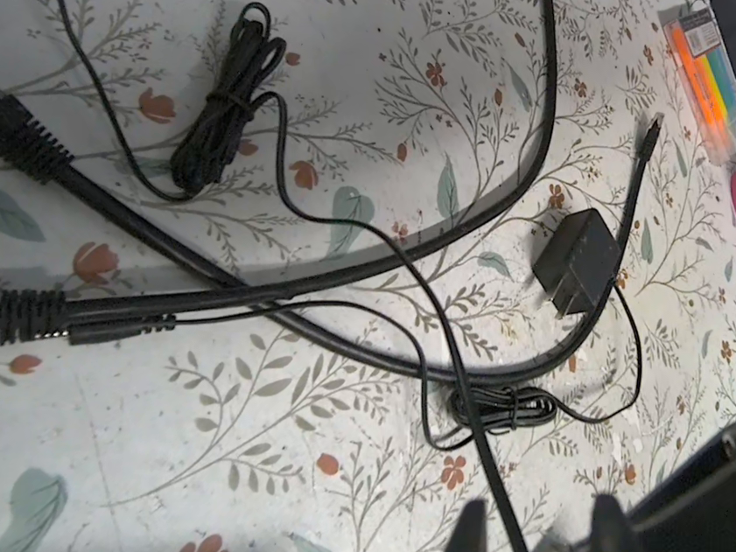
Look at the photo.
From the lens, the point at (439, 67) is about 30.6 centimeters away.
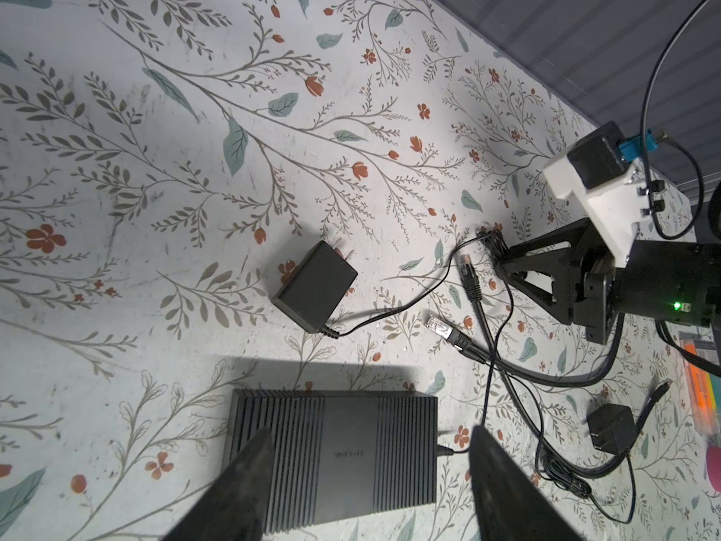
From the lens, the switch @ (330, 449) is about 18.6 centimeters away.
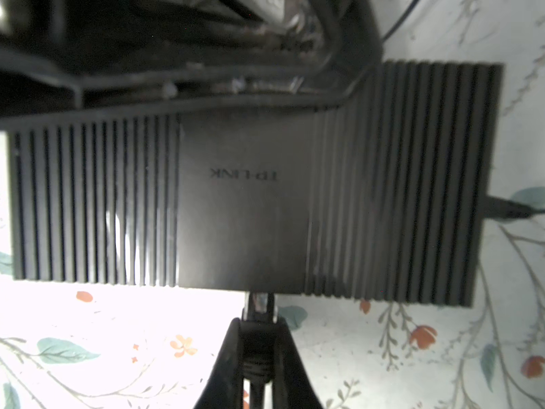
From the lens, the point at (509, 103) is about 9.3 centimeters away.
